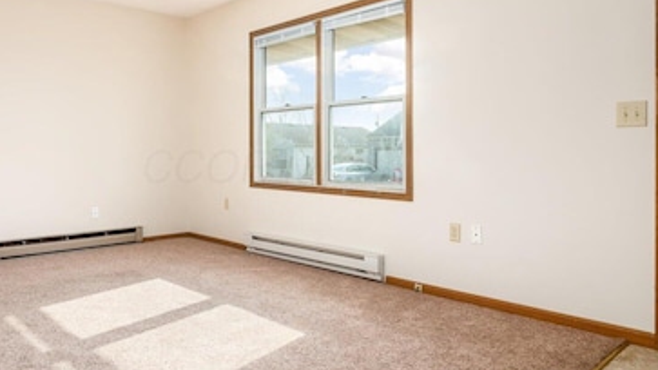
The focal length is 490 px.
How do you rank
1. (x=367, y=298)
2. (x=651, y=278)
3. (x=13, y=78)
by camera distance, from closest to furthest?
(x=651, y=278), (x=367, y=298), (x=13, y=78)

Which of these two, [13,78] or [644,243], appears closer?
[644,243]

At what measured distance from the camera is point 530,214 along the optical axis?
3.11 metres

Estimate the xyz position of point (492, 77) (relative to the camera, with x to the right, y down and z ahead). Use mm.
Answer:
(980, -675, 3221)

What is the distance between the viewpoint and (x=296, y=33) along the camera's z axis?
4.49 metres

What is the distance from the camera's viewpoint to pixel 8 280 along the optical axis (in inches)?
135

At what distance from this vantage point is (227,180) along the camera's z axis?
16.8 ft

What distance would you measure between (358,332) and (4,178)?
3.51m

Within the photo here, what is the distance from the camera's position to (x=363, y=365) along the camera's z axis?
2.30 m

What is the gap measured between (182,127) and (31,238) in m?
2.01

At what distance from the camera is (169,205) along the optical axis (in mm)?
5425

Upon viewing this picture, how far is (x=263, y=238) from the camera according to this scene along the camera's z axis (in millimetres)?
4575

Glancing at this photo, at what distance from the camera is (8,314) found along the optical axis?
2.70 meters

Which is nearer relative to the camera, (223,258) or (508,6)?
(508,6)

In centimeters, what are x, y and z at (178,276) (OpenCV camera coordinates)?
(-118, 71, 373)

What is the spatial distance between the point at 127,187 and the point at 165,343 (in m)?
3.06

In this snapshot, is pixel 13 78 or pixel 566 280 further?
pixel 13 78

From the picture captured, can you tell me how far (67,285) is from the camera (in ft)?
11.0

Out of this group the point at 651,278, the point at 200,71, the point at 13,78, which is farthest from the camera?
the point at 200,71

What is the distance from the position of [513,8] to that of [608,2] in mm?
490

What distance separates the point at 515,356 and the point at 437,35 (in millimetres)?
2054

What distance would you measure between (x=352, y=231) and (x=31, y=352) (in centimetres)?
247

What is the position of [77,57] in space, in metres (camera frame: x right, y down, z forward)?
(-2.52, -1.28, 4.57)
